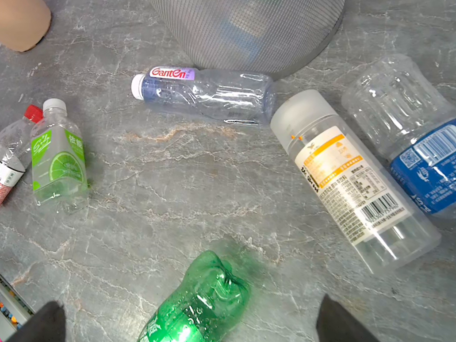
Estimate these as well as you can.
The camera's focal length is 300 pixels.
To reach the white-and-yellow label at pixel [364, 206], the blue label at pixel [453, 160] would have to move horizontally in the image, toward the left.
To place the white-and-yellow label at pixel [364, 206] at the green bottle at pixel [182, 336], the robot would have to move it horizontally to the left in the image.
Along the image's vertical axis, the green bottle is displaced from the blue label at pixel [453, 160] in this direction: down.
